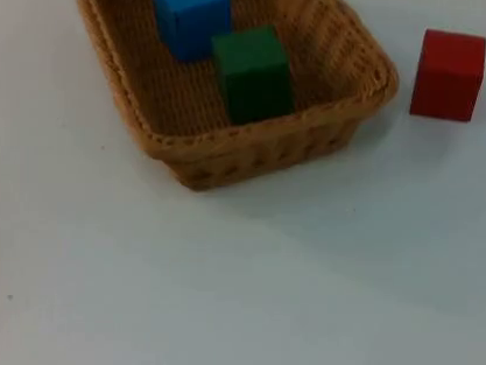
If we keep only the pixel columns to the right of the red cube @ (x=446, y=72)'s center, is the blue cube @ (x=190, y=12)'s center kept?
No
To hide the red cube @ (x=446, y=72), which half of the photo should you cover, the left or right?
Right
